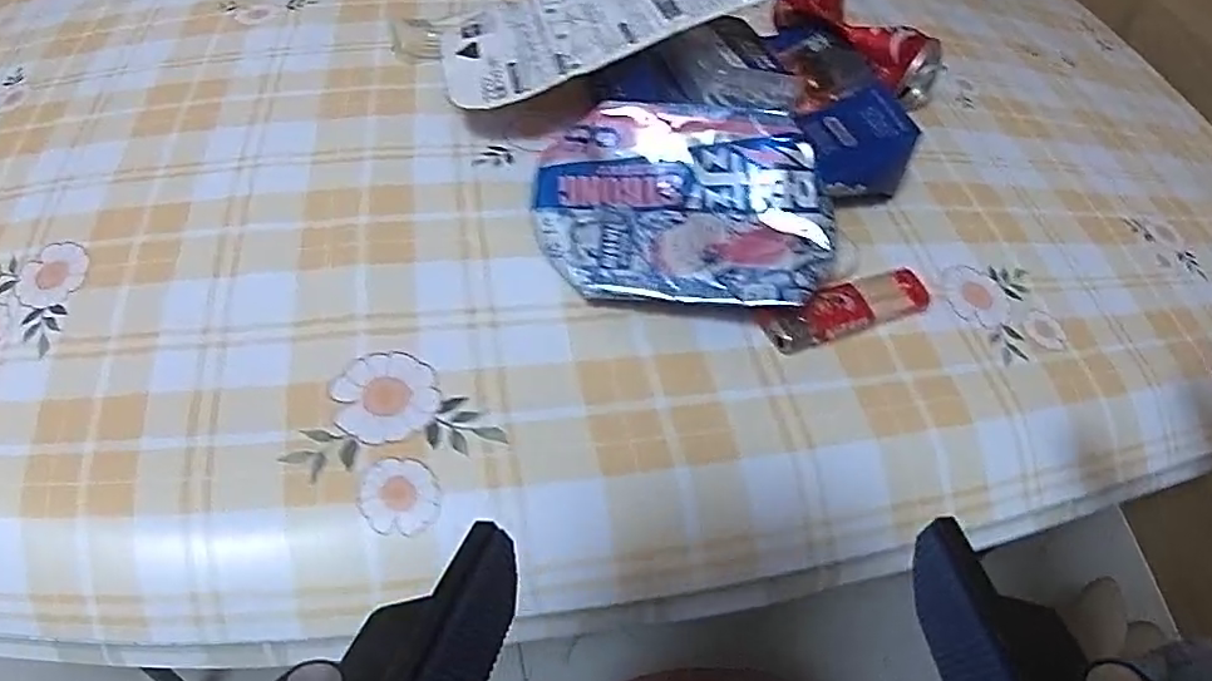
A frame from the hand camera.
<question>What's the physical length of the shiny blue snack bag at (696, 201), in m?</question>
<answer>~0.120 m</answer>
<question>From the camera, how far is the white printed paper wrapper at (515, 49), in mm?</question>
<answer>~355 mm</answer>
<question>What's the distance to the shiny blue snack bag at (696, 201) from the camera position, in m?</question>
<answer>~0.309 m</answer>
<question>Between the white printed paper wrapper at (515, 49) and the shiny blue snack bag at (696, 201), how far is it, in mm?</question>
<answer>~134 mm</answer>
